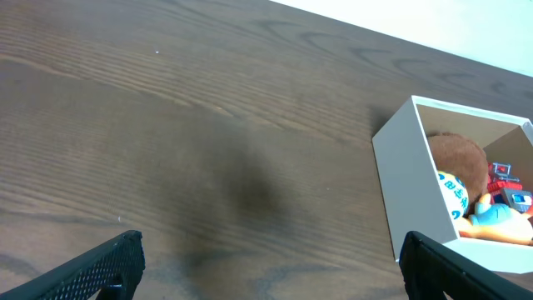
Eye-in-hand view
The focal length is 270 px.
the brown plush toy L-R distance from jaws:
23.4 cm to the right
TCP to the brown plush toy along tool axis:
22.2 cm
